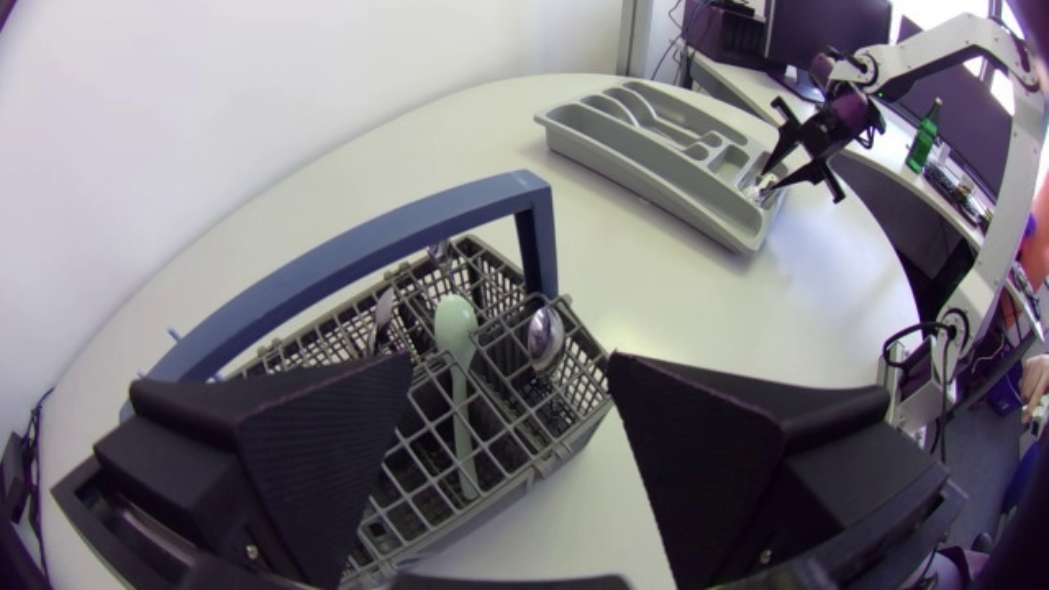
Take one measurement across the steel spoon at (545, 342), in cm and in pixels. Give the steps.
Real size ≈ 3.0 cm
Opposite edges: (545, 307), (545, 369)
Apparent size = 369 - 307 = 62 px
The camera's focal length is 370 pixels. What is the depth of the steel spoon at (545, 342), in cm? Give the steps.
Distance = focal length * real size / apparent size = 370 * 3.0 / 62 = 17.9 cm
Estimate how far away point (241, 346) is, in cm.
9.0
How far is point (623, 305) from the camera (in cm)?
35.4
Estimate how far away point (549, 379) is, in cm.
17.9
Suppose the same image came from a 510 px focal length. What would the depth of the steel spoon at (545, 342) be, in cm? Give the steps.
Distance = focal length * real size / apparent size = 510 * 3.0 / 62 = 24.7 cm
